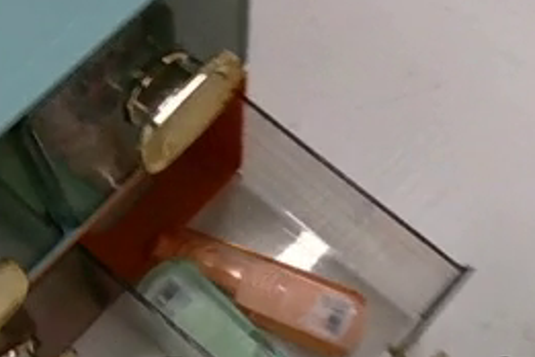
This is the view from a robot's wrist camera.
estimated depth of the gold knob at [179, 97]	0.213 meters
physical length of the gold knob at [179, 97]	0.033 meters
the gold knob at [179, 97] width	0.023 meters
